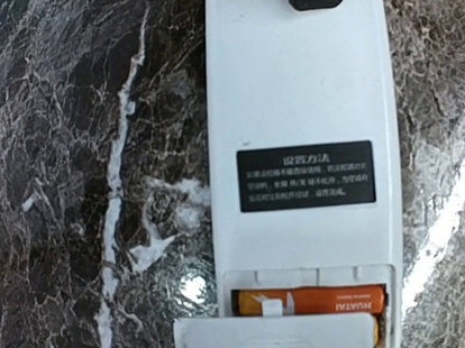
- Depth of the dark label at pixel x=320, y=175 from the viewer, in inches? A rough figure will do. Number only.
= 4
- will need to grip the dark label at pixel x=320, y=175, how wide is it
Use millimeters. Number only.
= 16
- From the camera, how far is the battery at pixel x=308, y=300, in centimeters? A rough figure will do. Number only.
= 10
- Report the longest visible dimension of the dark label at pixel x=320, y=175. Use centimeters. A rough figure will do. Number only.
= 4
